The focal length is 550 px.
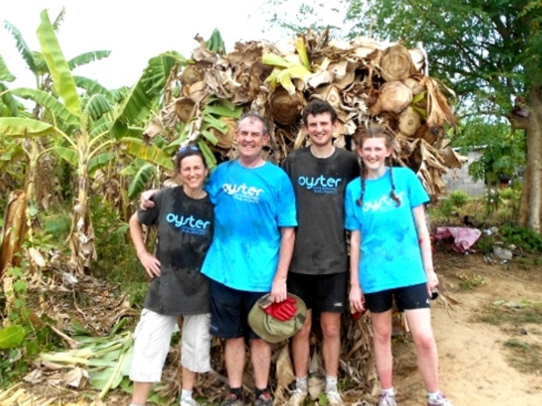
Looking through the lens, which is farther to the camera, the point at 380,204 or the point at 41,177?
the point at 41,177

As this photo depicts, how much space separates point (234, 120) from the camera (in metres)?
3.88

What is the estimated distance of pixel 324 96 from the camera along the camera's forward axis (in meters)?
3.76

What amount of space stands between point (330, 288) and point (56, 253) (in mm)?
3746

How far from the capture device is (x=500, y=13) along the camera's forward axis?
784 cm

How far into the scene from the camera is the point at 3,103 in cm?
699

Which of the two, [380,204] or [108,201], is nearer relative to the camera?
[380,204]

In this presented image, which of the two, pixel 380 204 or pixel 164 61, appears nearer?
pixel 380 204

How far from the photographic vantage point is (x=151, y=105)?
5466 mm

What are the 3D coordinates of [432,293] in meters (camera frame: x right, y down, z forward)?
(1.04, 0.58, 3.47)

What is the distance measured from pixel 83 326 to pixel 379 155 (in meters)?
3.17

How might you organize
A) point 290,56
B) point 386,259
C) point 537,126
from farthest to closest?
point 537,126
point 290,56
point 386,259

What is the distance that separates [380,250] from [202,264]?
3.48 feet

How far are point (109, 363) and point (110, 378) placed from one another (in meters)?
0.24

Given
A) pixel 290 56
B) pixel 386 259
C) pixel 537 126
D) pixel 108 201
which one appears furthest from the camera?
pixel 537 126

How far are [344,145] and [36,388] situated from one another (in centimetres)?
274

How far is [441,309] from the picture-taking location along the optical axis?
556 cm

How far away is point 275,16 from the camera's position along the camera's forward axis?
8968 millimetres

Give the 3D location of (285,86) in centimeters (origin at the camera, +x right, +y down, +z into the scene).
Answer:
(10, -77, 363)

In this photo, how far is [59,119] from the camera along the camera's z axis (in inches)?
286

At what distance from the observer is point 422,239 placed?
322 cm

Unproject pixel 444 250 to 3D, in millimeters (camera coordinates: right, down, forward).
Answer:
(2823, 769, 8776)

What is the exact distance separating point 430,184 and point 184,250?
1.82 m
